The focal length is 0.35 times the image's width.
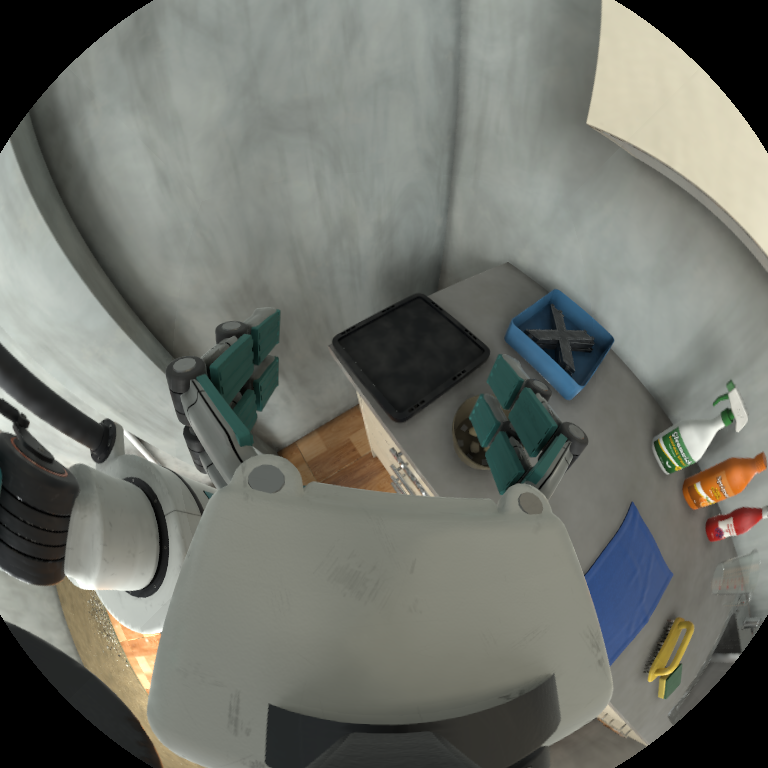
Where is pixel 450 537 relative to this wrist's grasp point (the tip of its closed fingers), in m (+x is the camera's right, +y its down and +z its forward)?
(0.012, 0.038, -0.104)

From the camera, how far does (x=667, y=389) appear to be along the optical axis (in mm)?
421

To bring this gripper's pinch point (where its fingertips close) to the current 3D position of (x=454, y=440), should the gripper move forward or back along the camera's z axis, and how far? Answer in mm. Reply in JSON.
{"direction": "forward", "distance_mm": 248}

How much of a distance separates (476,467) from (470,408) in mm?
104

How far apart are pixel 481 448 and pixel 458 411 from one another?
0.086 meters

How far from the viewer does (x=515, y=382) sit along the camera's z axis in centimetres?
12.2

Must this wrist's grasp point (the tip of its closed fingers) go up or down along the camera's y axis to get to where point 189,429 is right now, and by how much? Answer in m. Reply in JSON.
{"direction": "down", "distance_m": 0.026}

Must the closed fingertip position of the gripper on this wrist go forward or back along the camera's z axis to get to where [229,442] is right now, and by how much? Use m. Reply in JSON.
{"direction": "back", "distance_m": 0.091}

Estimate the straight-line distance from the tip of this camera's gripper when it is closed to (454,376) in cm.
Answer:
37.5

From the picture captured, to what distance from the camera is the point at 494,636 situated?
2.8 cm

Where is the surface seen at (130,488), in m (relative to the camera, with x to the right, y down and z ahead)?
(-0.334, 0.138, 0.224)

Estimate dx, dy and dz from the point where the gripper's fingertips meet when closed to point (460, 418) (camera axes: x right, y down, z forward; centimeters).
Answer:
(13.2, 6.8, 30.4)

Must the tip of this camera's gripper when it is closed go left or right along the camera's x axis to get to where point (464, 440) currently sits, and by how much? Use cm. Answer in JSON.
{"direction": "right", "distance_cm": 14.0}

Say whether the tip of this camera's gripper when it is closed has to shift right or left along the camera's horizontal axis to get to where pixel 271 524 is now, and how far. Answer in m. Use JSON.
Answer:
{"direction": "left", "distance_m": 0.020}

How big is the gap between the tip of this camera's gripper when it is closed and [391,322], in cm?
45.4

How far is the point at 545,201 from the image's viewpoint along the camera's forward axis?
500 millimetres

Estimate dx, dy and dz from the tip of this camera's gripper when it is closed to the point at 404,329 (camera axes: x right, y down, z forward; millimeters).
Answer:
(43, -109, 424)

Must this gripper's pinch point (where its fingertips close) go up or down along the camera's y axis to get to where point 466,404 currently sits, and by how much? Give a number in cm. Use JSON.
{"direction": "down", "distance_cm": 4.3}

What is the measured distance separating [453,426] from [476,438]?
0.255 feet

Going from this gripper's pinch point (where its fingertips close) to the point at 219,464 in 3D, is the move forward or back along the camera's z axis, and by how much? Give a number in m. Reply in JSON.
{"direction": "back", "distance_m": 0.093}
